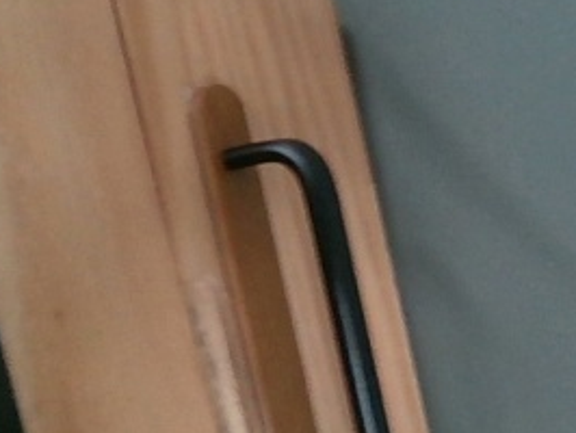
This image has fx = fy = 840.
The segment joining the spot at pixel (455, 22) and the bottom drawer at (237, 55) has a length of 0.122 metres.
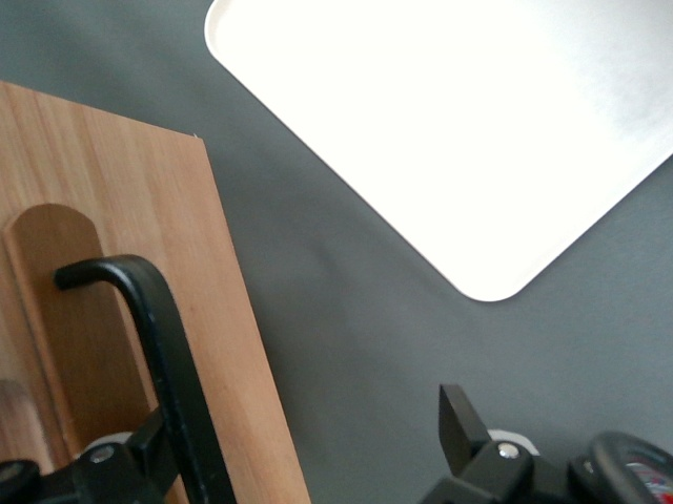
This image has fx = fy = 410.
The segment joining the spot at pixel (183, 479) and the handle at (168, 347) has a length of 0.036 metres.
